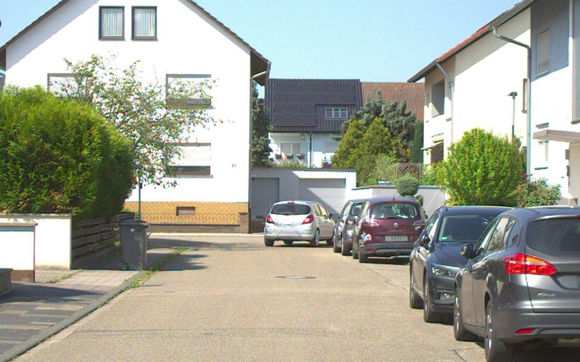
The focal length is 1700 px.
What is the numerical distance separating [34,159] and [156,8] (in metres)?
36.0

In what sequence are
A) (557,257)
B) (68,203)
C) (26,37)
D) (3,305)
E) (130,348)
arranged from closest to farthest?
(557,257) → (130,348) → (3,305) → (68,203) → (26,37)

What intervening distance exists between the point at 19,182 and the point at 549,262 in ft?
69.9

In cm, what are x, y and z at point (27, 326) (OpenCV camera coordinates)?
(-305, 168, 1961)

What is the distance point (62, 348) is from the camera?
17.4m

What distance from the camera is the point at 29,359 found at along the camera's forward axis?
53.3 feet

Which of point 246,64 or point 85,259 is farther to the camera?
point 246,64

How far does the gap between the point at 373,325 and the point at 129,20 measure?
51.1m

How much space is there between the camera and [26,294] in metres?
25.0

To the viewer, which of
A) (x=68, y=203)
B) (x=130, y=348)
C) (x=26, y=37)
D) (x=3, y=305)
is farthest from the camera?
(x=26, y=37)

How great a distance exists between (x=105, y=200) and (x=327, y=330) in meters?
15.9

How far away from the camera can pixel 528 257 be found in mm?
15265

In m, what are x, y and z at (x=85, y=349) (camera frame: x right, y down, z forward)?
(-2.07, 1.70, 17.14)

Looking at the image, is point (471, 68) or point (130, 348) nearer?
point (130, 348)

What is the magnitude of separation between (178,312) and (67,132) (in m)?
12.7

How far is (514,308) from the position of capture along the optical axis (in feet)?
49.7

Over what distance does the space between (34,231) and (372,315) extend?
8.74 m

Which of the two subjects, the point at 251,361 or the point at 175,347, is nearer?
the point at 251,361

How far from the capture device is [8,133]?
34727mm

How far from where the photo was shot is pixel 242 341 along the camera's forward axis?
18.0 meters

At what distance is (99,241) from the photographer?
1537 inches

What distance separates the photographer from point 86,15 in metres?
69.9

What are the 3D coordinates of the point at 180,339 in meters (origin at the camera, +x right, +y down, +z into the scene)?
(-1.20, 1.72, 18.45)
